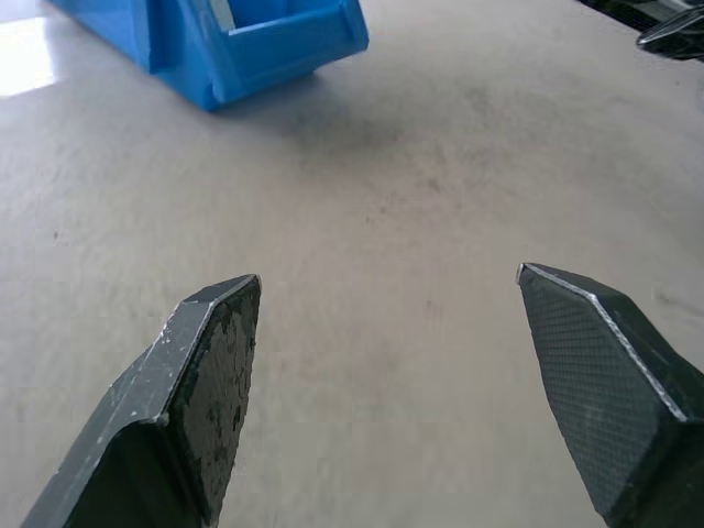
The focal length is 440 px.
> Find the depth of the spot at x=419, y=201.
9.1 in
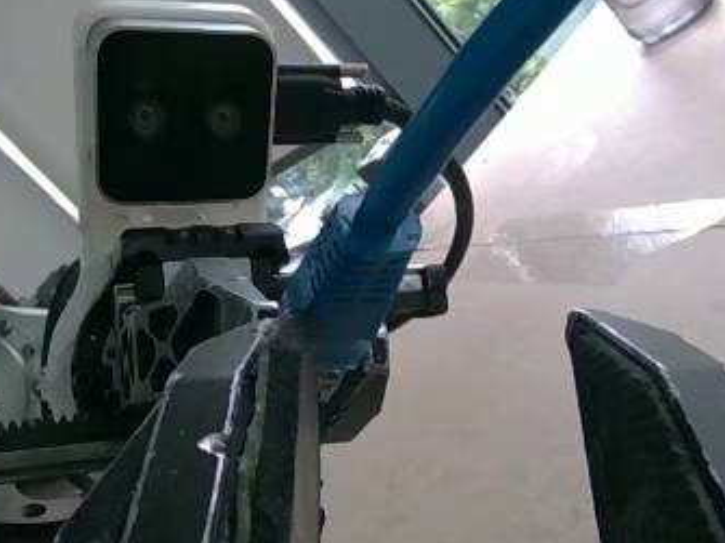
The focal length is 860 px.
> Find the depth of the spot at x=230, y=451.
2.7 in
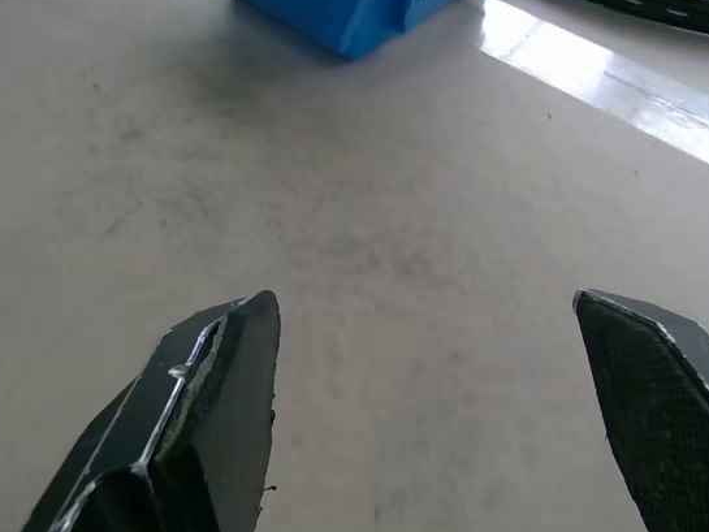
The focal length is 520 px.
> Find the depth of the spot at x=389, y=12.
10.2 in
